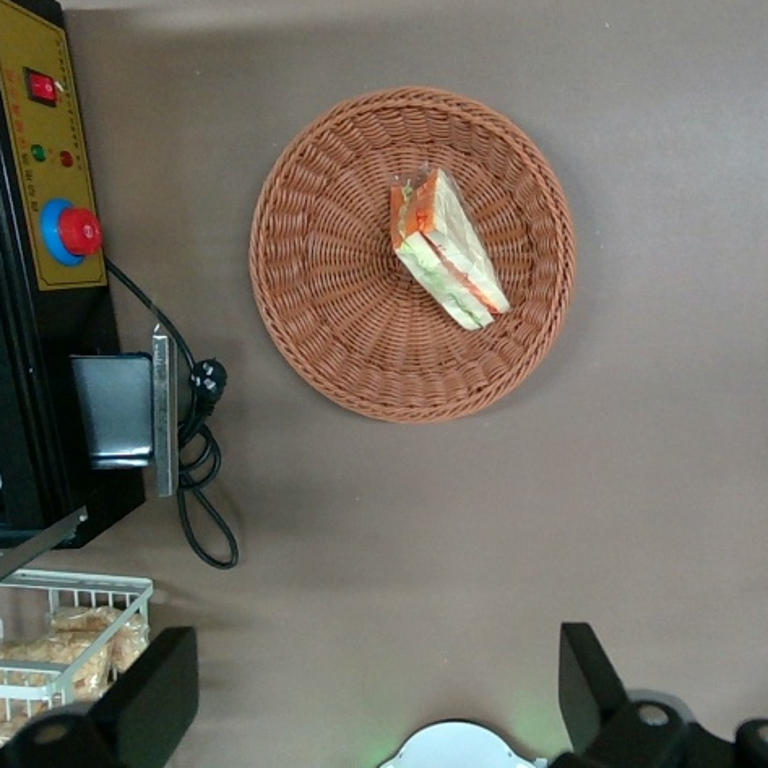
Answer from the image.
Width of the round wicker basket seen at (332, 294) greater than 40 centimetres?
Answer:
no
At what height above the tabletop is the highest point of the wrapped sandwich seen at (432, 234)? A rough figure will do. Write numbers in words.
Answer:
thirteen centimetres
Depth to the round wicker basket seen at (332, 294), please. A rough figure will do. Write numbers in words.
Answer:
sixty-one centimetres
